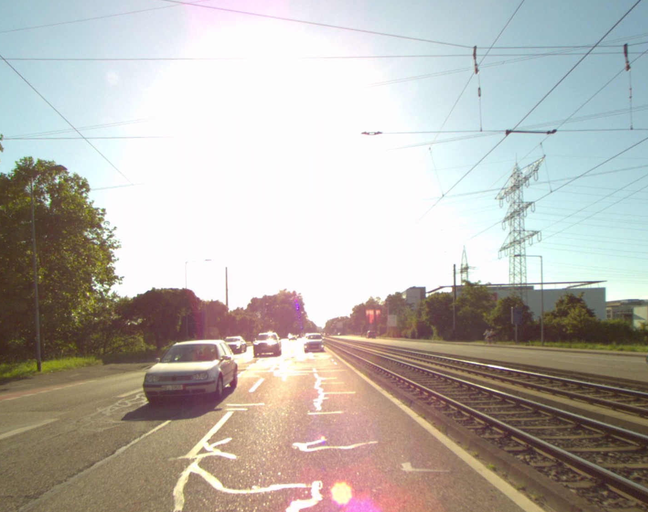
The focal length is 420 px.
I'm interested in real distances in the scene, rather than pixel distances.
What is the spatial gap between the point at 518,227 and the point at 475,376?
7615 cm

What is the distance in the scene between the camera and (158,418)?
7.95 metres

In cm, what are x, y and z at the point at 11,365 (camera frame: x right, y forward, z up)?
(-1568, 1942, -538)

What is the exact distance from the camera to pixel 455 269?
6422cm

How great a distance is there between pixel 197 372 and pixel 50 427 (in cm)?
303

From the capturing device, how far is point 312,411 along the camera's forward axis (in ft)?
27.1

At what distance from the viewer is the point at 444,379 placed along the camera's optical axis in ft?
44.4

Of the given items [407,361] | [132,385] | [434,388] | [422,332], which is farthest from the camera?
[422,332]

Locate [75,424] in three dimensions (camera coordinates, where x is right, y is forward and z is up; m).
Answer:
(-4.94, 7.53, -3.30)

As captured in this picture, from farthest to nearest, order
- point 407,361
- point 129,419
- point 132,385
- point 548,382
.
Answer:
point 407,361 > point 132,385 > point 548,382 > point 129,419

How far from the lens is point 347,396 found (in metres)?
10.0

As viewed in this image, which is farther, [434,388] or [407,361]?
[407,361]

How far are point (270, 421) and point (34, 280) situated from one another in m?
19.2

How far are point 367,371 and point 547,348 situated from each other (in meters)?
22.5

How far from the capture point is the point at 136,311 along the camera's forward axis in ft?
108

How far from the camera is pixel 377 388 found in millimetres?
11184

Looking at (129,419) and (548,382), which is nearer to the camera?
(129,419)

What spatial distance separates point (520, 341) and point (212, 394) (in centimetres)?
4132

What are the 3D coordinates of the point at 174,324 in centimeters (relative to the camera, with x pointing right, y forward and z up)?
(-1316, 3542, -604)

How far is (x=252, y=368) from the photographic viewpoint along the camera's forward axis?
751 inches

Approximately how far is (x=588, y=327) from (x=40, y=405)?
42048 millimetres

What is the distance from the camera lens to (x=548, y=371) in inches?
575

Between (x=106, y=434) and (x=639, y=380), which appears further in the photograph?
(x=639, y=380)
